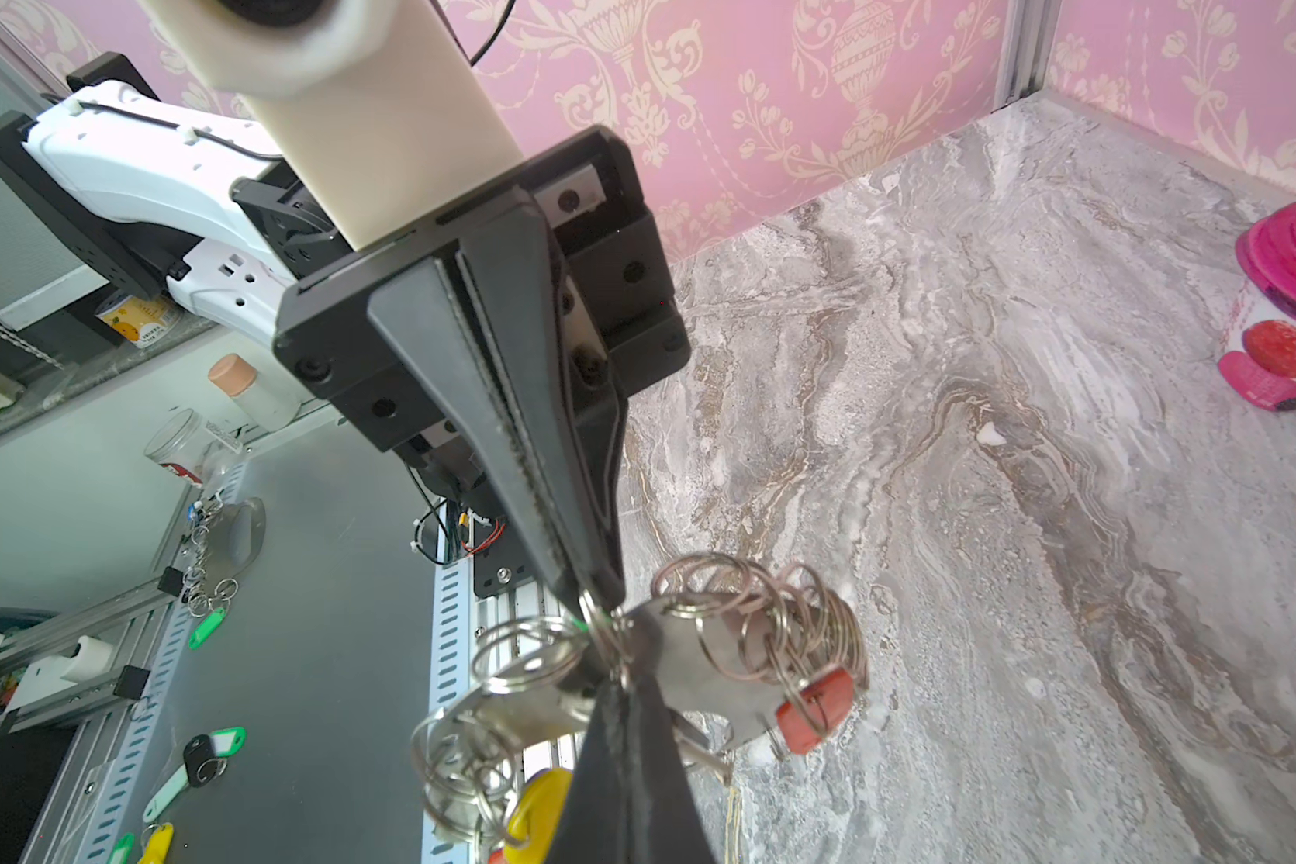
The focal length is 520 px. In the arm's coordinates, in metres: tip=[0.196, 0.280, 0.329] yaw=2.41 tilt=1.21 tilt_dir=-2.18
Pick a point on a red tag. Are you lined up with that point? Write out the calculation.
Red tag: at (831, 693)
Going straight down, the gripper lands at: (785, 842)
Error right in the picture ≈ 0.037 m
Error up in the picture ≈ 0.006 m
Picture right, in the arm's axes = (cos(yaw), sin(yaw)) = (cos(2.41), sin(2.41)) = (-0.744, 0.668)
Picture up, in the arm's axes = (-sin(yaw), cos(yaw)) = (-0.668, -0.744)
Move = error right · picture right + error up · picture up = 0.037 · (-0.744, 0.668) + 0.006 · (-0.668, -0.744) = (-0.032, 0.020) m
Target = tip + move = (0.196, 0.280) + (-0.032, 0.020) = (0.164, 0.300) m
Distance to move = √((-0.032)² + 0.020²) = 0.038 m
Lined up (within 0.02 m)? 0.038 ≥ 0.02, so no
